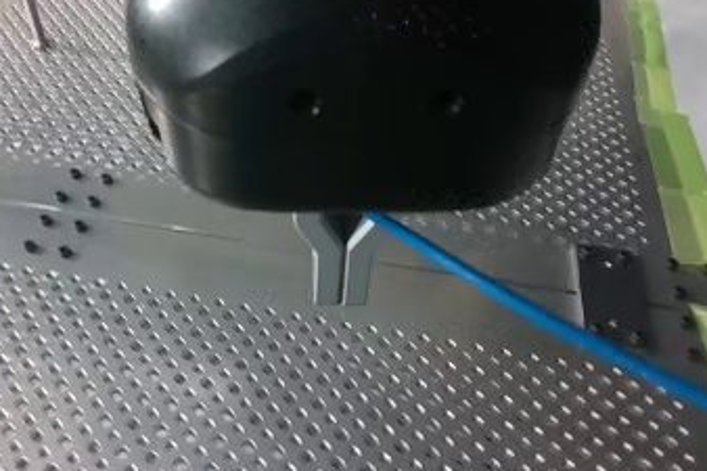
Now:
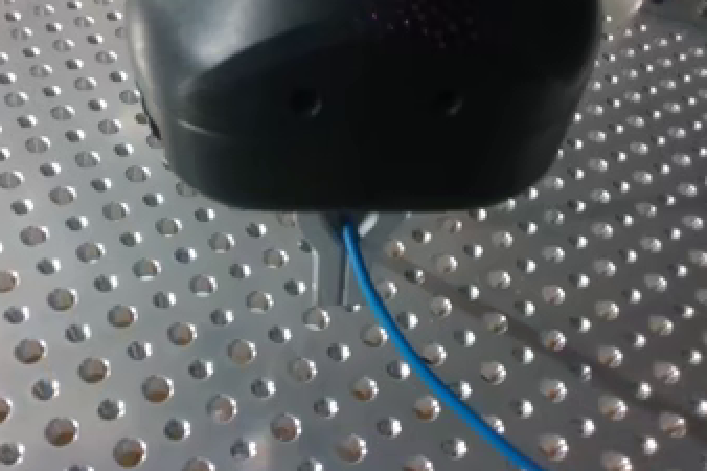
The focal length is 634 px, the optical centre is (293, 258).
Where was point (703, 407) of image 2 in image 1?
out of view
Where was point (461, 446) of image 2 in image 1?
out of view
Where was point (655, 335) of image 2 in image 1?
out of view
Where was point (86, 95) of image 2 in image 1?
out of view
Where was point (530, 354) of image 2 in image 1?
out of view
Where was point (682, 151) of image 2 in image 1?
out of view
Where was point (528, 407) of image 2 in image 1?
out of view
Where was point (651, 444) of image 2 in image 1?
out of view
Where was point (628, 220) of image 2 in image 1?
out of view
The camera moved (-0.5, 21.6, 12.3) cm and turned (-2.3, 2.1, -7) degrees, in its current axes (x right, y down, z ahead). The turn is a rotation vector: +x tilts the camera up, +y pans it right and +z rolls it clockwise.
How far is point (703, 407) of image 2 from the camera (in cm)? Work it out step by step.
In image 1: out of view, so can't triangulate
Depth by eye ~ 21.3 cm
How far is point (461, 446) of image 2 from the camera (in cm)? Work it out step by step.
In image 1: out of view, so can't triangulate
Depth by eye ~ 19.3 cm
